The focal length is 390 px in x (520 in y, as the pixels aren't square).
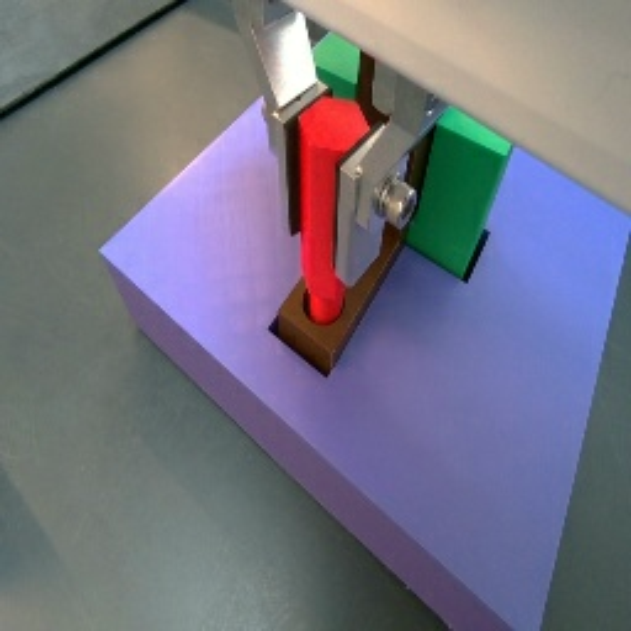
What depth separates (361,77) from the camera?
157 millimetres

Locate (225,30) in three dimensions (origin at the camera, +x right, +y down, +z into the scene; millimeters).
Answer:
(-91, -235, 420)

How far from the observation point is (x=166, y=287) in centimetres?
19.4

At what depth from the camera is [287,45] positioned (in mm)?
131

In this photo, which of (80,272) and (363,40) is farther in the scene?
(80,272)

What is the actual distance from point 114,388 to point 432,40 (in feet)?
0.731

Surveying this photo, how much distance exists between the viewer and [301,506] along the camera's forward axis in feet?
0.650

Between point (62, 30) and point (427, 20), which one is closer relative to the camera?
point (427, 20)

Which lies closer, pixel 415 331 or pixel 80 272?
pixel 415 331

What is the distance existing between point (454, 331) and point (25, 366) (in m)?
0.250

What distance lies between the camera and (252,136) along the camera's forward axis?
0.248 meters

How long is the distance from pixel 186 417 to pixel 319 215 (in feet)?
0.425

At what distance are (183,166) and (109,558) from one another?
0.737ft

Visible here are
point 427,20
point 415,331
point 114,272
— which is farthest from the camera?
point 114,272

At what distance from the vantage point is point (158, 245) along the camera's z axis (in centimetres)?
20.6

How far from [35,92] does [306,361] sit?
36.9cm

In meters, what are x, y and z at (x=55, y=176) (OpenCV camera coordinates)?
(-0.208, -0.086, 0.313)

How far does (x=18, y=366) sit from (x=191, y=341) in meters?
0.133

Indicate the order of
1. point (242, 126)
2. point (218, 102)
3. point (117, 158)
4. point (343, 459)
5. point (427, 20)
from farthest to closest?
1. point (218, 102)
2. point (117, 158)
3. point (242, 126)
4. point (343, 459)
5. point (427, 20)

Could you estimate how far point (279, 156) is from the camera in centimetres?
14.1

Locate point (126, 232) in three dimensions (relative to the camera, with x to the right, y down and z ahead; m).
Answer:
(-0.100, -0.034, 0.210)

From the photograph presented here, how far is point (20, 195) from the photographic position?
0.996 ft

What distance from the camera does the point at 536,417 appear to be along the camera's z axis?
0.528ft
